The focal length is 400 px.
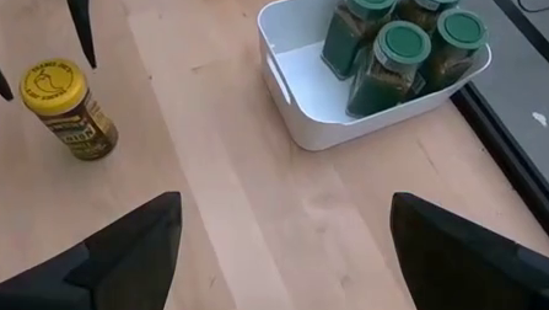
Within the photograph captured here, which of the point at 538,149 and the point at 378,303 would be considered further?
the point at 538,149

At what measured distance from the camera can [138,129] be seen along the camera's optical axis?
1.327 ft

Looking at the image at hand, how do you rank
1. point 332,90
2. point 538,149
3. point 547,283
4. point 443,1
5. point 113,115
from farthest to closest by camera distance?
point 538,149 > point 332,90 > point 113,115 > point 443,1 > point 547,283

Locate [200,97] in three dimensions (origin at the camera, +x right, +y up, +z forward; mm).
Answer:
(-80, 62, 426)

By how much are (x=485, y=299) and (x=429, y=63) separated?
33.1 centimetres

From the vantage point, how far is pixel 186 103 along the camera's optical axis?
42.1cm

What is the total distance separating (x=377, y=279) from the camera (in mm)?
370

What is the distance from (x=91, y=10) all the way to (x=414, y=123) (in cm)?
39.7

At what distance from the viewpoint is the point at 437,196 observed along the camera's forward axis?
1.331ft

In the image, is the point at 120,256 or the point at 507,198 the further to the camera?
the point at 507,198

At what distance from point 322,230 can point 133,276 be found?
323 mm

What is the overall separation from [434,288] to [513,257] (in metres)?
0.02

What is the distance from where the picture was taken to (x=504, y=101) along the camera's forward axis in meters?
1.47

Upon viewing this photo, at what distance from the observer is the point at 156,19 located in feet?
1.51

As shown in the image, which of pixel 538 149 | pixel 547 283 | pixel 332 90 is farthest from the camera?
pixel 538 149

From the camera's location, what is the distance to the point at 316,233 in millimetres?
382

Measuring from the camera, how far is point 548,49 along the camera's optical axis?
158.5cm

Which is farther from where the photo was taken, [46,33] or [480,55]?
[46,33]

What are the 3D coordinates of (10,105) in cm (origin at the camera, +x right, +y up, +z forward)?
(-28.3, 5.3, 40.3)

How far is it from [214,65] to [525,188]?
34.3 cm

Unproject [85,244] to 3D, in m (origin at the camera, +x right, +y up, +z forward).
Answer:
(-0.034, -0.016, 0.071)

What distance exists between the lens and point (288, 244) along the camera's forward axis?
37.5cm

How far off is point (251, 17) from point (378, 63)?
19.1cm
